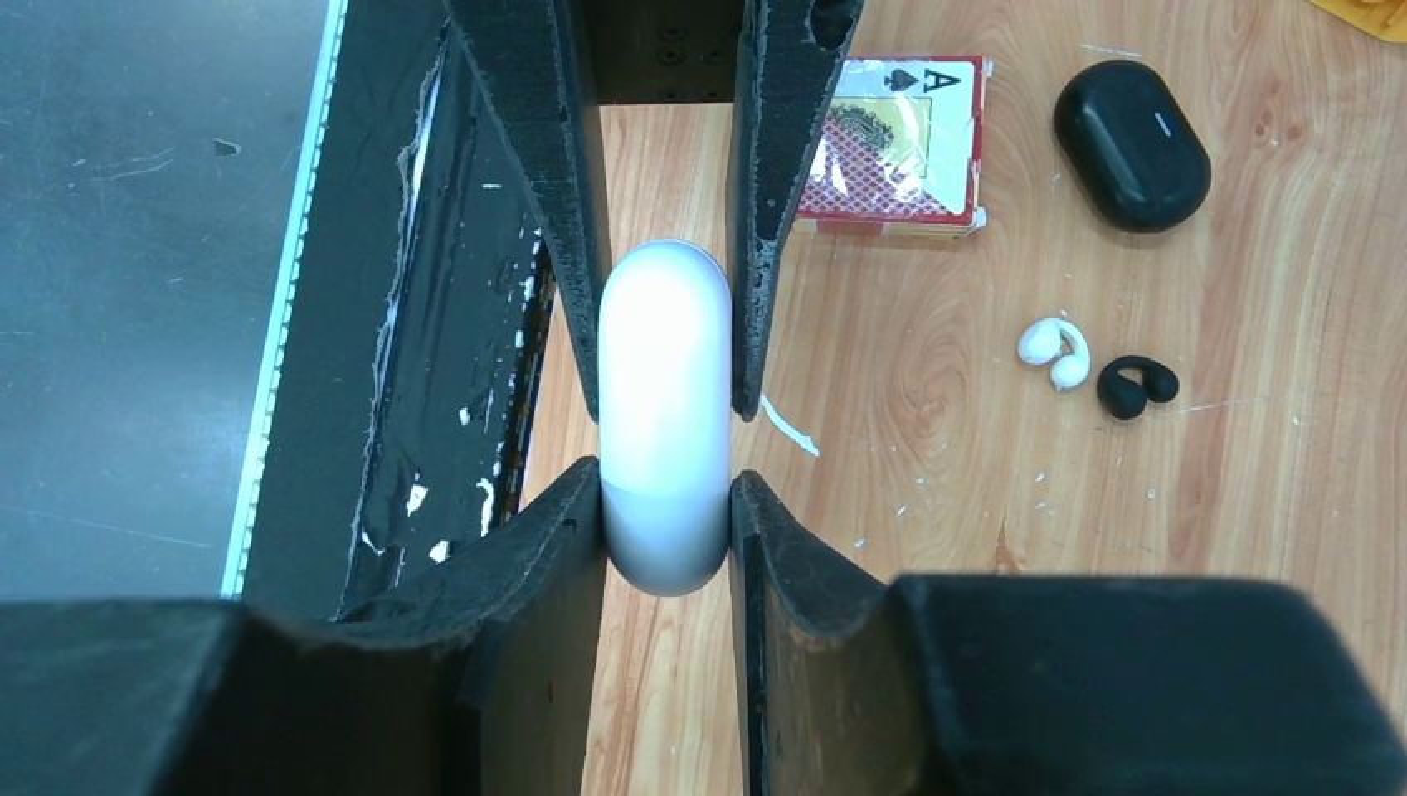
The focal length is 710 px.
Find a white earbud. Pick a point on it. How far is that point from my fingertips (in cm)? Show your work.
Where the fingertips would meet: at (667, 480), depth ≈ 14.9 cm
White earbud: at (1052, 332), depth ≈ 26.5 cm
Forward = object depth - fingertip depth = 26.5 - 14.9 = 11.6 cm
Right of the fingertips ≈ 13.9 cm
Down from the fingertips ≈ -4.1 cm
Distance = √(forward² + right² + down²) = √(11.6² + 13.9² + (-4.1)²) = 18.6 cm
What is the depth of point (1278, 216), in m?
0.265
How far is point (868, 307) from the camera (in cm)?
29.0
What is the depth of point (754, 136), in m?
0.120
